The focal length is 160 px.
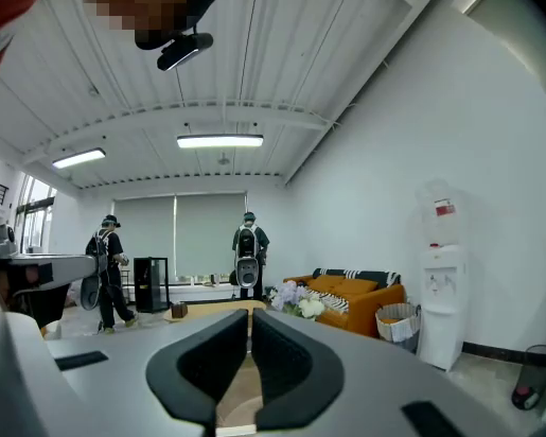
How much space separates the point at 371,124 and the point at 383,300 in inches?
72.73

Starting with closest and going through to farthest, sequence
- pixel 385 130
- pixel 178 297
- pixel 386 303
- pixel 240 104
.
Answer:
pixel 386 303 < pixel 385 130 < pixel 240 104 < pixel 178 297

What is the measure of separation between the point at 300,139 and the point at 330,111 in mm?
790

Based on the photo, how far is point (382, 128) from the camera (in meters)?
1.505

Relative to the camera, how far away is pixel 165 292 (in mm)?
2566

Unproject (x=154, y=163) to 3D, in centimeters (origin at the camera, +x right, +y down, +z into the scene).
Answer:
(-236.0, -116.6, 266.0)

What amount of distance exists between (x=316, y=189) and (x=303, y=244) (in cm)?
118.5

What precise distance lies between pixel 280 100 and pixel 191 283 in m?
3.811

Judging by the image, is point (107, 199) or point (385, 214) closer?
point (385, 214)

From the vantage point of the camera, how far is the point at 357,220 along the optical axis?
1971 millimetres

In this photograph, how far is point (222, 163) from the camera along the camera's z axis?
251.3 cm

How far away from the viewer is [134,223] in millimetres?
3028

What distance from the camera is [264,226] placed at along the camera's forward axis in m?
3.698

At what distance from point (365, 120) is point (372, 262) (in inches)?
66.38

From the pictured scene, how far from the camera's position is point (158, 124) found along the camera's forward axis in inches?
64.68

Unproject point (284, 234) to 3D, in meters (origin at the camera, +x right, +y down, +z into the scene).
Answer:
(0.277, 0.382, 3.740)

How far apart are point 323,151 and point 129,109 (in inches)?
116.34

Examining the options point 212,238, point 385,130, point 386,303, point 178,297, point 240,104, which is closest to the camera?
point 386,303

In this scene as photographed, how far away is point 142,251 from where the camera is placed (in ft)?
9.688

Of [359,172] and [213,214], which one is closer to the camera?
[359,172]

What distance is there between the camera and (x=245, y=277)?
2137 millimetres

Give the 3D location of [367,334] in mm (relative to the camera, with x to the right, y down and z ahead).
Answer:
(827, 946, 1072)

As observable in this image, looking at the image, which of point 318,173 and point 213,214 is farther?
point 213,214
